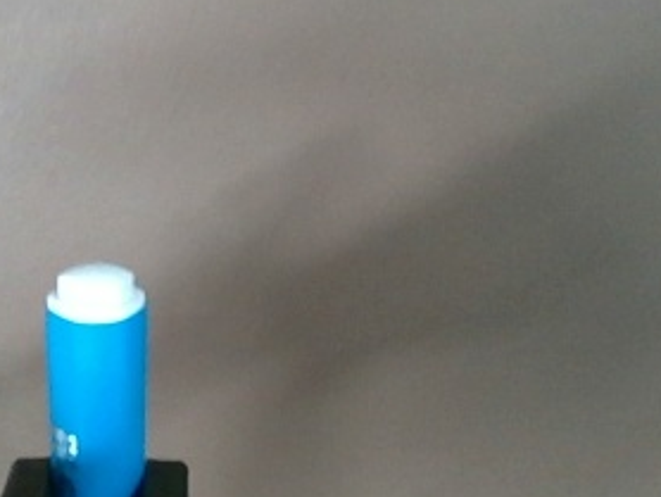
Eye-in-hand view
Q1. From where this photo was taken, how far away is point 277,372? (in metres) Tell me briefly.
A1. Approximately 0.249m.

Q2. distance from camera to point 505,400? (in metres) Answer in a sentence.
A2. I'd estimate 0.262m.

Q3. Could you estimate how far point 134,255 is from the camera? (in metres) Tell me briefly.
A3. About 0.235m from the camera.

